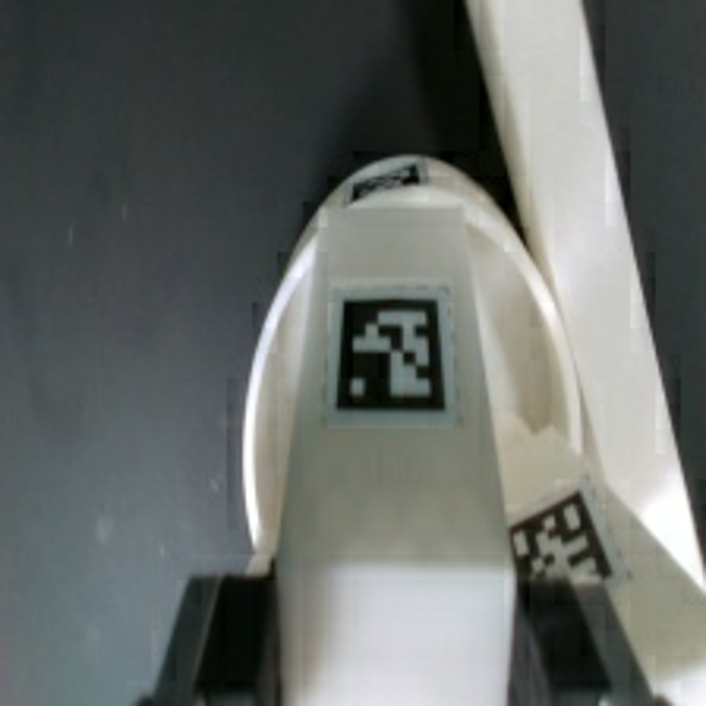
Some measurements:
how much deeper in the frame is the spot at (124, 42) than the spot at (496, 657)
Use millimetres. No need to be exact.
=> Approximately 83 millimetres.
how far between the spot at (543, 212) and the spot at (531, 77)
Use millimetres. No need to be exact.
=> Approximately 20 millimetres.
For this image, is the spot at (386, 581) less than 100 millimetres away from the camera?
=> Yep.
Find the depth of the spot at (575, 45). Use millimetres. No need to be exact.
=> Approximately 123 millimetres.
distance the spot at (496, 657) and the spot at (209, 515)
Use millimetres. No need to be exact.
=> Approximately 137 millimetres.
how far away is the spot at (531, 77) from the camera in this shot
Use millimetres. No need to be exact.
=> Approximately 125 millimetres.
